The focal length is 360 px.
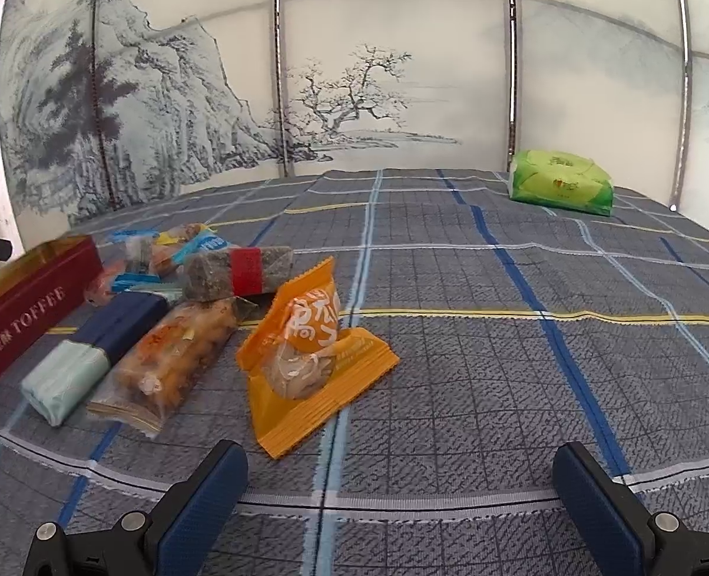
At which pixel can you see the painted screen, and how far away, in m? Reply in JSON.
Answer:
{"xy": [338, 86], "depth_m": 0.688}

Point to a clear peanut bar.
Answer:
(174, 363)

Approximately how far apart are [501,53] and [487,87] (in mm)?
88

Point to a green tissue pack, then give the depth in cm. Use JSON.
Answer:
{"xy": [562, 183], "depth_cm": 37.2}

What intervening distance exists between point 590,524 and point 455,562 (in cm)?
3.9

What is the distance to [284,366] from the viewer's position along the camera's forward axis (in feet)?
0.410

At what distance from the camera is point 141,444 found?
12.2cm

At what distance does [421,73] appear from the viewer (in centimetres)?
65.2

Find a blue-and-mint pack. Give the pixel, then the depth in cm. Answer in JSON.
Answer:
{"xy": [97, 345], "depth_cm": 16.8}

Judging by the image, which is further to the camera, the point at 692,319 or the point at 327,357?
the point at 692,319

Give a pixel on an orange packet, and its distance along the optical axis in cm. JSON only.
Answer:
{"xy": [309, 345], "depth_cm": 13.3}

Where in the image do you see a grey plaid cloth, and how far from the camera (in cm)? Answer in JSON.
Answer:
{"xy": [515, 351], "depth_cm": 15.7}

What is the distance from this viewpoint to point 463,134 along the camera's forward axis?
2.299ft

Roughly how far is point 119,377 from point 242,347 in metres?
0.074

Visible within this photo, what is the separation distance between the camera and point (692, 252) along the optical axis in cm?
27.2

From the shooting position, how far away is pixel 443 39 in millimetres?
610

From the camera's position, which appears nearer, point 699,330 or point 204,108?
point 699,330

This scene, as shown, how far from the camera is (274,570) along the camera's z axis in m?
0.078

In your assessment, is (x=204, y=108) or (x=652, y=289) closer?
(x=652, y=289)

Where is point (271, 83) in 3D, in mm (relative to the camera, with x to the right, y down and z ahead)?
(-193, -453, 694)

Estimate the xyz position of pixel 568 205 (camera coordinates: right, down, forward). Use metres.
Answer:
(0.255, -0.110, 0.379)

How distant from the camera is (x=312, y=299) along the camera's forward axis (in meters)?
0.143
